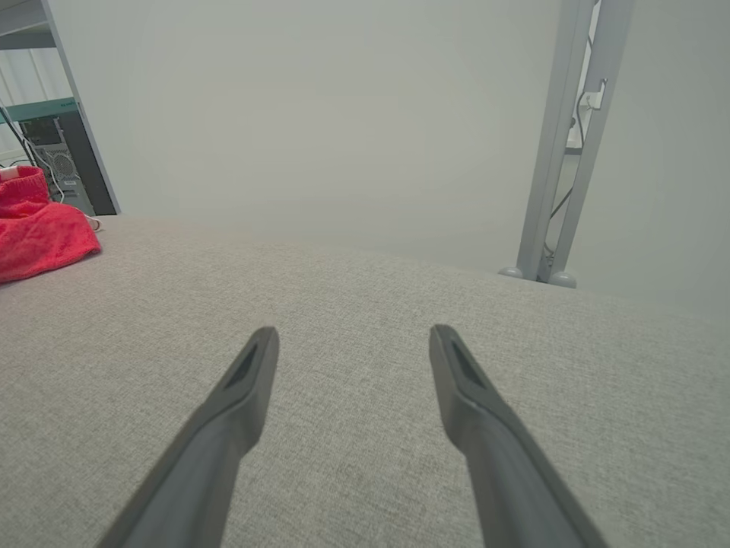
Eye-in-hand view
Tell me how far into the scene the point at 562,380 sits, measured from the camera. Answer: Roughly 8in from the viewpoint.
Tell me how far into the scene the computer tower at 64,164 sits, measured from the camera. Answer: Roughly 55in from the viewpoint.
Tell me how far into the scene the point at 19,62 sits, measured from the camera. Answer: Roughly 69in from the viewpoint.
